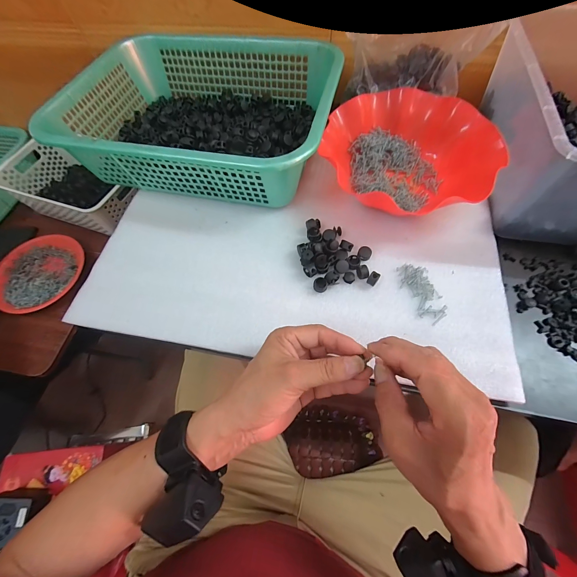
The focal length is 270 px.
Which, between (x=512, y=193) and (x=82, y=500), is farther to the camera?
(x=512, y=193)

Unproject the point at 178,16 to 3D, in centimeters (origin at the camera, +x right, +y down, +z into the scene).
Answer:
(-18.7, -46.1, 46.2)

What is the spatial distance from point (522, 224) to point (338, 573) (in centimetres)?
44.8

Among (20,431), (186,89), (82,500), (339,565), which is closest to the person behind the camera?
(82,500)

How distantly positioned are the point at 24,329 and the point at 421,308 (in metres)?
0.720

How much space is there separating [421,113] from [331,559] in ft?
1.934

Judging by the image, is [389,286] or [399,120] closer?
[389,286]

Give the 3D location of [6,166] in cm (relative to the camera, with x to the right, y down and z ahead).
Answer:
(-67.3, -29.1, 65.0)

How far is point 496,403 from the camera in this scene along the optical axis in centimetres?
29.2

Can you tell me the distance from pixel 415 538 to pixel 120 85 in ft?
2.400

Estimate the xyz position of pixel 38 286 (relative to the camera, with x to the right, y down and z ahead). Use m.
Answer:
(-0.535, -0.004, 0.585)

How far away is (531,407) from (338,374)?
0.221m

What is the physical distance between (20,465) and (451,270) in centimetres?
81.7

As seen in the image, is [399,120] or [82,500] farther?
[399,120]

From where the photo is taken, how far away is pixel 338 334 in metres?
0.250

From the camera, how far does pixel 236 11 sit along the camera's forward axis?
452 millimetres

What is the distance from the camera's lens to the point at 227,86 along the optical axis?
0.510m

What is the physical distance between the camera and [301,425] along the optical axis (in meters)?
0.508

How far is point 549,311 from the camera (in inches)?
12.60

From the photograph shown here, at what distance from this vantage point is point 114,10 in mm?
482

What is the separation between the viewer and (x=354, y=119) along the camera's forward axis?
1.353 feet

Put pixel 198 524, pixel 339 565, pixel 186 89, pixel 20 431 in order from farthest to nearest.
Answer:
pixel 20 431
pixel 186 89
pixel 339 565
pixel 198 524

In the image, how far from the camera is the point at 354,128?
0.418 m
